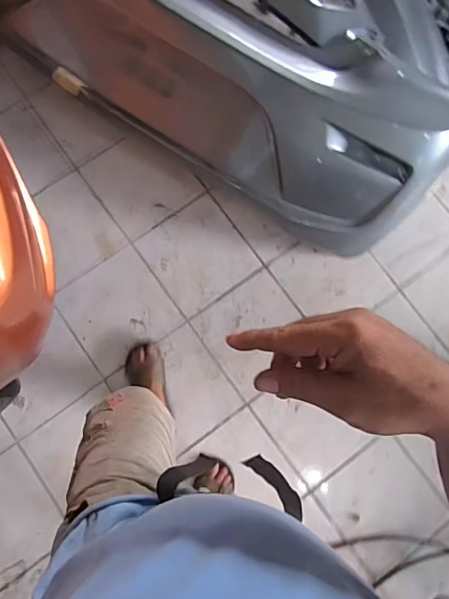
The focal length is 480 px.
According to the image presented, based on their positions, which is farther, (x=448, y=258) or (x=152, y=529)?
(x=448, y=258)

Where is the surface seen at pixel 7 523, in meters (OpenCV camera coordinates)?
(-0.599, 0.611, 1.263)

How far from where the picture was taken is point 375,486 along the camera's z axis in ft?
4.573

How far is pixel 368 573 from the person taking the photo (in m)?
1.363

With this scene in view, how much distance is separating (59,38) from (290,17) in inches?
25.91

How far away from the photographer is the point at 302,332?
348mm

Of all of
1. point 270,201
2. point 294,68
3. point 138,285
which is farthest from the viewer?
point 138,285

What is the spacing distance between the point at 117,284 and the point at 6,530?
2.439ft

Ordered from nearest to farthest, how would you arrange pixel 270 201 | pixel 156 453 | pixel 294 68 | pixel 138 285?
pixel 156 453
pixel 294 68
pixel 270 201
pixel 138 285

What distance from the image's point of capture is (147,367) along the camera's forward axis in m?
1.297

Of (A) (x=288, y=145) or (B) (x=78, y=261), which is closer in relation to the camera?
(A) (x=288, y=145)

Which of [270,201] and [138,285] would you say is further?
[138,285]

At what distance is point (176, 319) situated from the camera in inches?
55.65

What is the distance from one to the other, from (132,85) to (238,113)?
0.978 ft

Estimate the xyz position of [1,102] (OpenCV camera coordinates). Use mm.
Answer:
(-686, -604, 1374)

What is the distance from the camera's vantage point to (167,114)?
4.044 ft

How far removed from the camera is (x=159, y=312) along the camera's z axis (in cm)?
140.8

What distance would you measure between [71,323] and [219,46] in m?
0.831

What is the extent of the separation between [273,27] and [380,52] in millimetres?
262

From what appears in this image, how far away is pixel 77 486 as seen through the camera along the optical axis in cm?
64.7

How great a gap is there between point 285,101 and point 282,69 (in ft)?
0.237

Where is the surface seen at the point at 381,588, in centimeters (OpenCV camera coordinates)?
(40.8, 77.7, 137.6)

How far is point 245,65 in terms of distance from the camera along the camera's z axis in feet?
3.797
